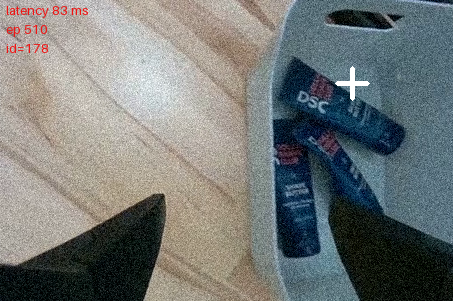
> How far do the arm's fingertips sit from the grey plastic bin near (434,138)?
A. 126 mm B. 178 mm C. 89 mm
B
